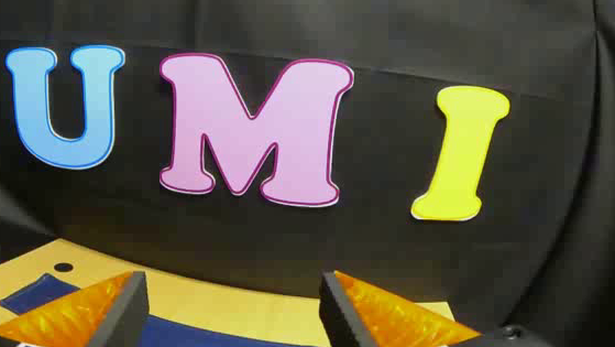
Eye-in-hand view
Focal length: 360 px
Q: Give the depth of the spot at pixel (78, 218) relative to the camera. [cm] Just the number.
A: 74.8
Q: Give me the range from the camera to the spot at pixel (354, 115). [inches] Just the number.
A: 24.8
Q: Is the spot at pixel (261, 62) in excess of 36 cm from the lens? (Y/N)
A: Y
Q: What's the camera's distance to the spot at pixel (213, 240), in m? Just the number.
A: 0.745
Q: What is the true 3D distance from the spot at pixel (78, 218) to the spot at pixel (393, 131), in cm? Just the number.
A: 76.9
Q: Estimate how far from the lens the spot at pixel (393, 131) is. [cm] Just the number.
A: 64.0
